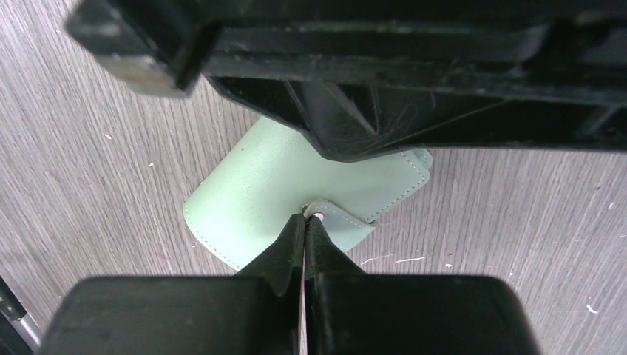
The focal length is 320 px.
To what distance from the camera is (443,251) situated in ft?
0.630

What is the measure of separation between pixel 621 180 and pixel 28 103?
299 millimetres

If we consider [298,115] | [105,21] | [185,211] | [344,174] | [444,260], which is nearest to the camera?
[105,21]

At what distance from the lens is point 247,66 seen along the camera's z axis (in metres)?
0.047

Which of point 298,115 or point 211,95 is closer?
point 298,115

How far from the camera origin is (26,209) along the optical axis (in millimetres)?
181

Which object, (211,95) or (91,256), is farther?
(91,256)

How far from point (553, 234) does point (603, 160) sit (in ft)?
0.158

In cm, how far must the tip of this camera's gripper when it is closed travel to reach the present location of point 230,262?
4.6

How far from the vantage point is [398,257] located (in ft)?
0.640

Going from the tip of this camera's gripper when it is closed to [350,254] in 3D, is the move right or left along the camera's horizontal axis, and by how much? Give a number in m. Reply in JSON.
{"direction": "right", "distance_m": 0.028}

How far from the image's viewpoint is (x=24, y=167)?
0.168 meters

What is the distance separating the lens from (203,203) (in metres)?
0.154

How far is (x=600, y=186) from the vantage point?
0.168m

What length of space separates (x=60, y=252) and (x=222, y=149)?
0.133 meters

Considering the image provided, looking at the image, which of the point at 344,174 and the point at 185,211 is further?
the point at 185,211

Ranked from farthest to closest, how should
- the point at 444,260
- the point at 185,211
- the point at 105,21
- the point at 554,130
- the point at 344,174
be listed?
the point at 444,260 → the point at 185,211 → the point at 344,174 → the point at 554,130 → the point at 105,21

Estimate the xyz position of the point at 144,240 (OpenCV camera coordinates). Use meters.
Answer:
(-0.100, 0.036, 0.192)

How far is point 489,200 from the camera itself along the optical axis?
6.82 inches

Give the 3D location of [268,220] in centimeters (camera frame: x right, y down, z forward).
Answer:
(-2.0, 1.8, 15.0)

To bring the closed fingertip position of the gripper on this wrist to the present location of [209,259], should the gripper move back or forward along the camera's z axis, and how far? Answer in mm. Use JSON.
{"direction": "forward", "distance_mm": 49}

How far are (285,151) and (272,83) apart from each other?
63 mm

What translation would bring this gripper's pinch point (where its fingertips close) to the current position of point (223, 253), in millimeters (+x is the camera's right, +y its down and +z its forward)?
(-40, 18, 10)

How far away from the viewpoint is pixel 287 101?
8.3cm

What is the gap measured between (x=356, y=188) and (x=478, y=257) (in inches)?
4.12

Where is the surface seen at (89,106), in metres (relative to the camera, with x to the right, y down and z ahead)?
(-0.104, -0.036, 0.151)

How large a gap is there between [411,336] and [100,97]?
16.9 cm
